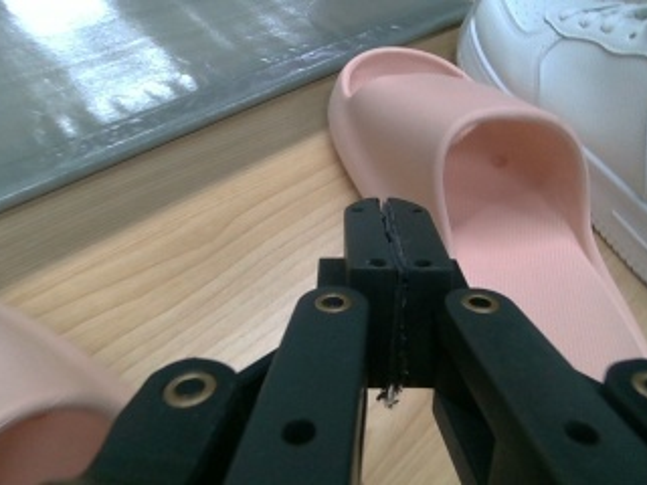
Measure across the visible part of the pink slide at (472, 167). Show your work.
Actual span ≈ 18.9 cm
Endpoints: (348, 64), (618, 289)
Span in pixels = √((618 − 348)² + (289 − 64)²) = 351 px
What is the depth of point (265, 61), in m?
0.31
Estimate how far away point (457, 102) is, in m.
0.19
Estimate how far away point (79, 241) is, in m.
0.22
